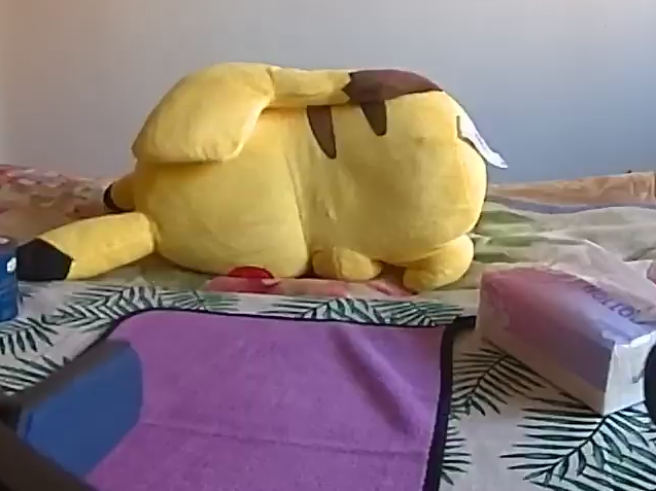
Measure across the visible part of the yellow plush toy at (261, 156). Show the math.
Physical size ≈ 21.1 cm
Edges: (258, 266), (264, 64)
Size in the image = √((264 - 258)² + (266 - 64)²) = 202 px
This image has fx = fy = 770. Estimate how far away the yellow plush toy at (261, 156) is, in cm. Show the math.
Depth = focal length × physical size / size in the image = 770 × 21.1 / 202 = 80.4 cm
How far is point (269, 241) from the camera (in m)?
0.758
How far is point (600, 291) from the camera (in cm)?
52.4
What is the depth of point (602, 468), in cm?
41.4
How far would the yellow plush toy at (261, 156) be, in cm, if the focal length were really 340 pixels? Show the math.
Depth = focal length × physical size / size in the image = 340 × 21.1 / 202 = 35.5 cm
